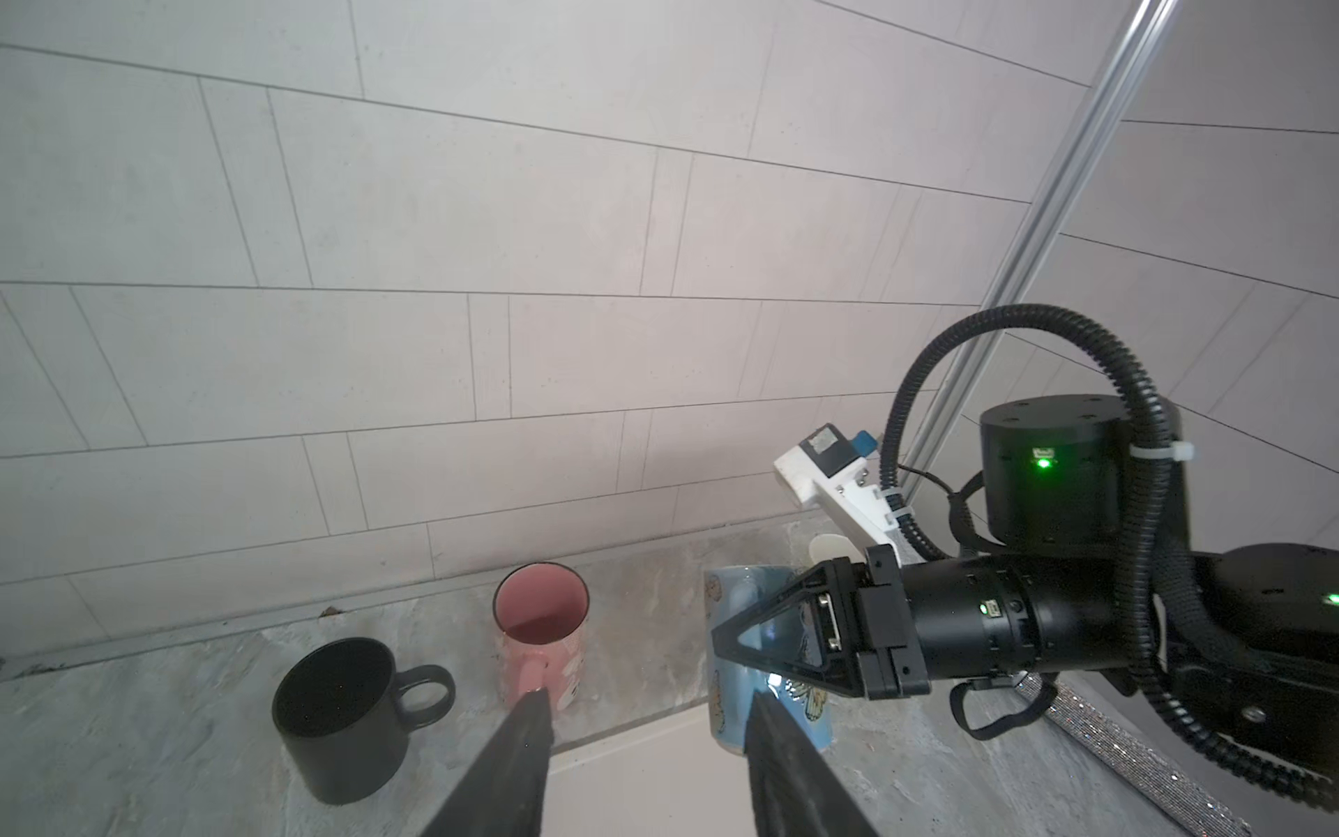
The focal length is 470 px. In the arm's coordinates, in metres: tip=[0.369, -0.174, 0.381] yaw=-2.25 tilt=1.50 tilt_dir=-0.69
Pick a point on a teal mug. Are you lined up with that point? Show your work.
Teal mug: at (736, 585)
Spot straight below the gripper: below the picture
Error right in the picture ≈ 0.075 m
Error up in the picture ≈ 0.158 m
Picture right, in the arm's axes = (cos(yaw), sin(yaw)) = (cos(-2.25), sin(-2.25)) = (-0.628, -0.778)
Picture up, in the arm's axes = (-sin(yaw), cos(yaw)) = (0.778, -0.628)
Move = error right × picture right + error up × picture up = 0.075 × (-0.628, -0.778) + 0.158 × (0.778, -0.628) = (0.076, -0.158) m
Target = tip + move = (0.369, -0.174) + (0.076, -0.158) = (0.445, -0.332) m
Length of the move = √(0.076² + (-0.158)²) = 0.175 m
Lined up (within 0.02 m)? 0.175 ≥ 0.02, so no
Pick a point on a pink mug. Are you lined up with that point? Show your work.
Pink mug: at (541, 600)
Spot straight below the gripper: below the picture
Error right in the picture ≈ -0.066 m
Error up in the picture ≈ 0.267 m
Picture right, in the arm's axes = (cos(yaw), sin(yaw)) = (cos(-2.25), sin(-2.25)) = (-0.628, -0.778)
Picture up, in the arm's axes = (-sin(yaw), cos(yaw)) = (0.778, -0.628)
Move = error right × picture right + error up × picture up = -0.066 × (-0.628, -0.778) + 0.267 × (0.778, -0.628) = (0.249, -0.116) m
Target = tip + move = (0.369, -0.174) + (0.249, -0.116) = (0.618, -0.290) m
Length of the move = √(0.249² + (-0.116)²) = 0.275 m
Lined up (within 0.02 m)? 0.275 ≥ 0.02, so no
